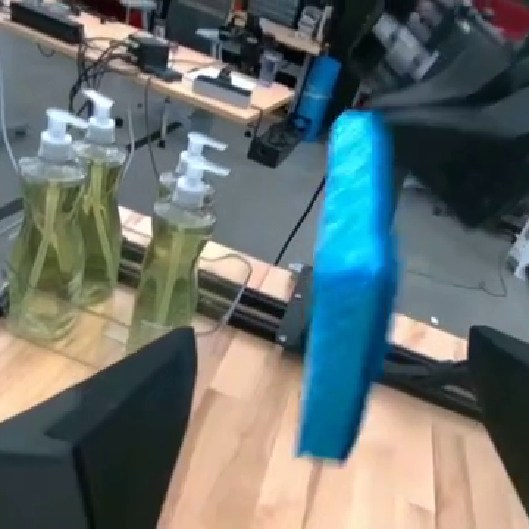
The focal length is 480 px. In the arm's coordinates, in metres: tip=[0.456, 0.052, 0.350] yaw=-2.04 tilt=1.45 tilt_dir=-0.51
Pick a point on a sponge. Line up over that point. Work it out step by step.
Sponge: at (346, 279)
Spot straight below the gripper: (337, 351)
Gap right in the picture ≈ -0.006 m
Gap up in the picture ≈ -0.005 m (measured in the arm's xy plane; from this camera angle, the point appears above the landing spot)
Picture right, in the arm's axes = (cos(yaw), sin(yaw)) = (cos(-2.04), sin(-2.04)) = (-0.452, -0.892)
Picture up, in the arm's axes = (-sin(yaw), cos(yaw)) = (0.892, -0.452)
Move = gap right × picture right + gap up × picture up = -0.006 × (-0.452, -0.892) + (-0.005) × (0.892, -0.452) = (-0.002, 0.008) m
New position = tip + move = (0.456, 0.052) + (-0.002, 0.008) = (0.454, 0.060) m
Length of the move = √((-0.002)² + 0.008²) = 0.008 m
Lined up before moving (within 0.02 m)? 0.008 < 0.02, so yes
